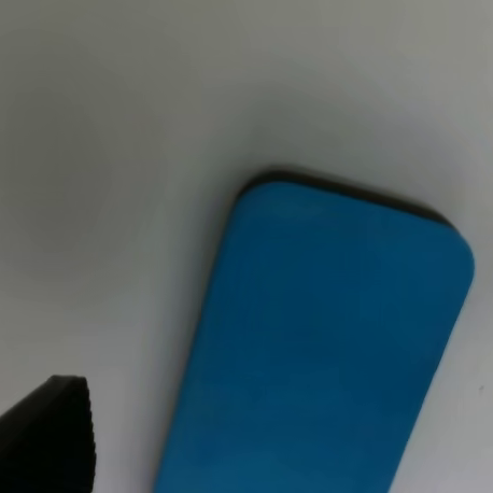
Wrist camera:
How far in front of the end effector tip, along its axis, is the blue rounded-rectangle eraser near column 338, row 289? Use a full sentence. Depth-wise, along the approach, the blue rounded-rectangle eraser near column 338, row 289 lies in front of the fingers by 16 mm.
